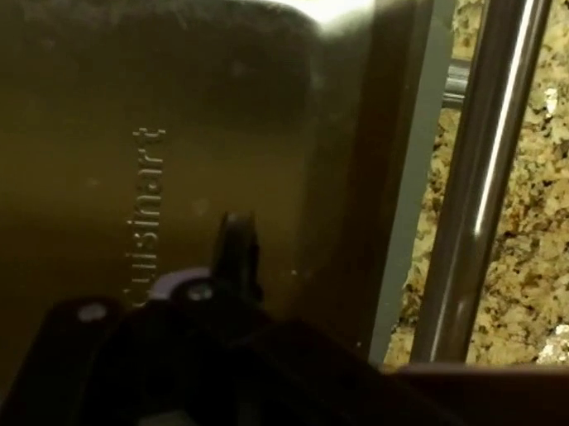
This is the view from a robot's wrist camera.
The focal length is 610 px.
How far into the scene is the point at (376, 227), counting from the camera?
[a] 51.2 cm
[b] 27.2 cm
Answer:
b
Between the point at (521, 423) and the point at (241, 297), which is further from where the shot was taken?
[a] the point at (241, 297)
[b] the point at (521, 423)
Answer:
a
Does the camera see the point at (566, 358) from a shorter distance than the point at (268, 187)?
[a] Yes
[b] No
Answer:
b
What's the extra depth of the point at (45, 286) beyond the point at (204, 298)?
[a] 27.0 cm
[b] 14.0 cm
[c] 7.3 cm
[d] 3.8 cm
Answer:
b
